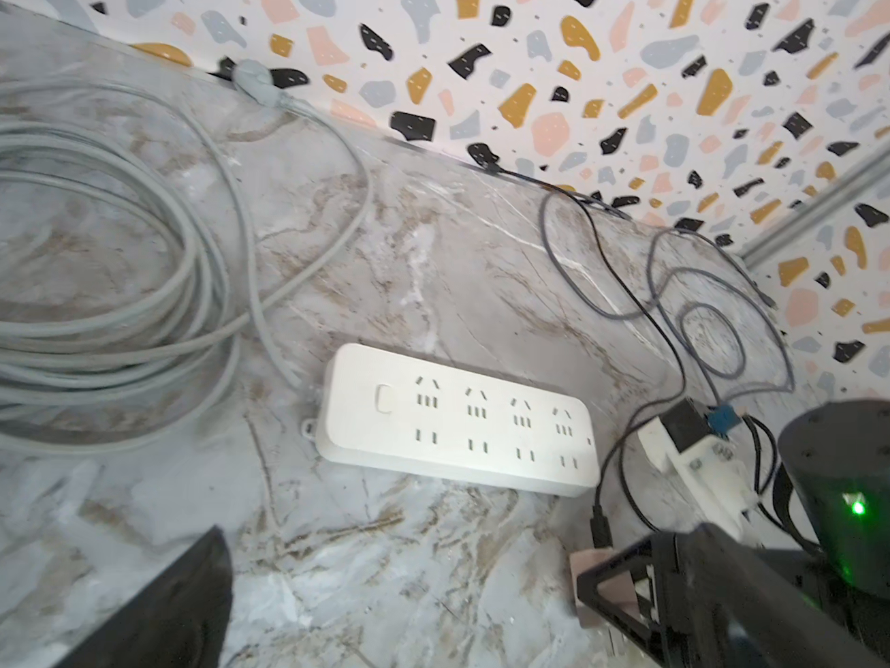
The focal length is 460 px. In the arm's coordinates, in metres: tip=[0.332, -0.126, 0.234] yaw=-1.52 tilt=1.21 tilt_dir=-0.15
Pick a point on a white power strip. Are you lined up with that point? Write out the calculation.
White power strip: pixel (412, 416)
Where the gripper would land if lowered straight down: (267, 640)
Error right in the picture ≈ 0.065 m
Error up in the picture ≈ 0.124 m
Picture right, in the arm's axes = (cos(yaw), sin(yaw)) = (cos(-1.52), sin(-1.52)) = (0.051, -0.999)
Picture up, in the arm's axes = (-sin(yaw), cos(yaw)) = (0.999, 0.051)
Move = error right × picture right + error up × picture up = 0.065 × (0.051, -0.999) + 0.124 × (0.999, 0.051) = (0.127, -0.059) m
New position = tip + move = (0.332, -0.126) + (0.127, -0.059) = (0.459, -0.185) m
Distance to move = √(0.127² + (-0.059)²) = 0.140 m
Lined up (within 0.02 m)? 0.140 ≥ 0.02, so no
